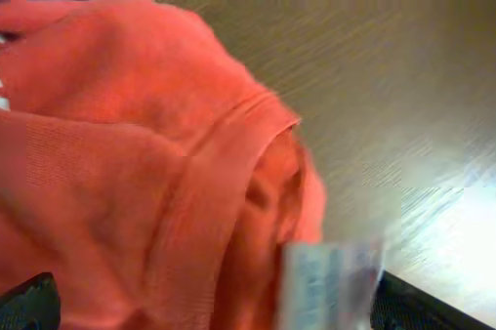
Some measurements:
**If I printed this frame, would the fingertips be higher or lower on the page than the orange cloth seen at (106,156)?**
lower

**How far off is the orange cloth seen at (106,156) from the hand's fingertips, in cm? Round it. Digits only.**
10

